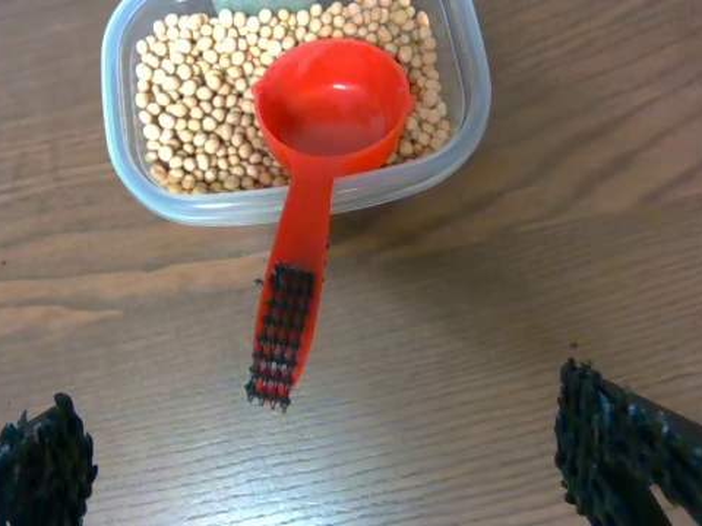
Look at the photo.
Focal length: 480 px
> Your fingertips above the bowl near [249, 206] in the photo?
No.
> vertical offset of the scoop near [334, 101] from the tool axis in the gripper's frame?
Up by 1.9 inches.
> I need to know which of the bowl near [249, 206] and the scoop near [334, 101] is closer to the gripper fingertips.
The bowl.
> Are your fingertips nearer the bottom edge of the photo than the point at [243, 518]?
No.
